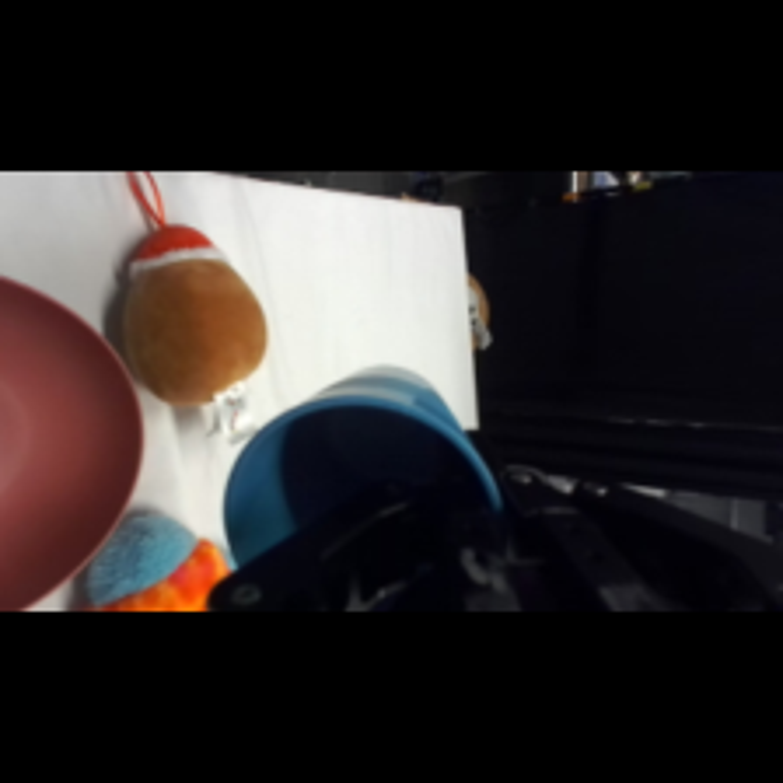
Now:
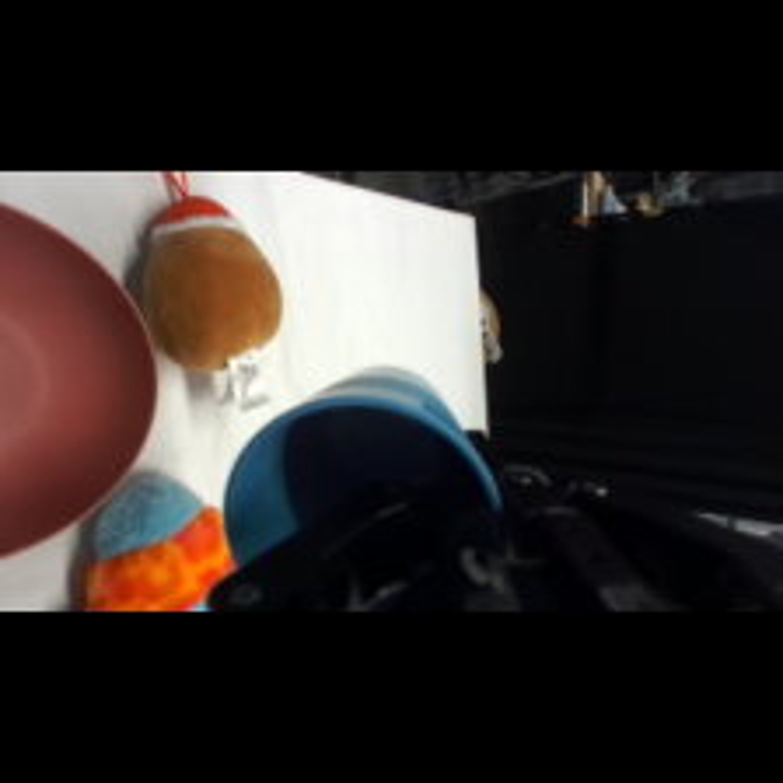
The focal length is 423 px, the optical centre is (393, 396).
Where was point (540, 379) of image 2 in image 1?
[530, 360]
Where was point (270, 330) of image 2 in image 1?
[256, 360]
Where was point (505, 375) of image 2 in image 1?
[494, 360]
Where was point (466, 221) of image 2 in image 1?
[453, 214]
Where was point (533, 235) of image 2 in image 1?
[521, 214]
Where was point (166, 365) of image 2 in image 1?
[150, 402]
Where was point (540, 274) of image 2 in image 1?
[529, 254]
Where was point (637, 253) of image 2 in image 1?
[626, 231]
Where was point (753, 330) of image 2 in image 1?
[740, 306]
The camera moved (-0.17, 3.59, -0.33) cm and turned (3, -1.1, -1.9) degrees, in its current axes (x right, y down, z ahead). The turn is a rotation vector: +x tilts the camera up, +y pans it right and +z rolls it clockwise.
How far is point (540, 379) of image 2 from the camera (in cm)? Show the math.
Same point in image 1: (530, 360)
Lens distortion: small
With the camera's turn undone = (530, 360) rotated by (-3, 1.1, 1.9) degrees = (539, 387)
Shift in y = 387 - 379 = 8 px, too small to triangulate
Depth by eye ~ 194.5 cm
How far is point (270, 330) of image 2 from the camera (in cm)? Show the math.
Same point in image 1: (256, 360)
Lens distortion: small
With the camera's turn undone = (256, 360) rotated by (-3, 1.1, 1.9) degrees = (266, 378)
Shift in y = 378 - 330 = 48 px
Pixels from centre = 378 - 396 = -18 px
Depth = (focal length * move down - pixels from centre * move ahead) / shift = (423 * 3.59 - (-18) * (-0.33)) / 48 = (1518.57 - 5.94) / 48 = 1512.63 / 48 = 31.5 cm
